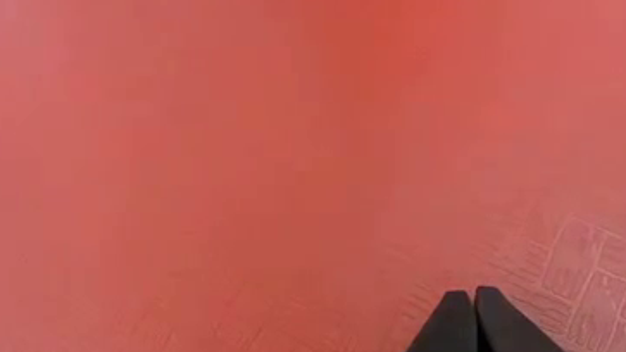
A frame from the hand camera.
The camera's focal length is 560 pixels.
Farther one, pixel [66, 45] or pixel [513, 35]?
Pixel [66, 45].

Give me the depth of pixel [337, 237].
About 11.8 cm.

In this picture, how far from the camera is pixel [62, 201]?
About 13.7 cm.

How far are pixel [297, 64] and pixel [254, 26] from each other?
About 1.5 cm.

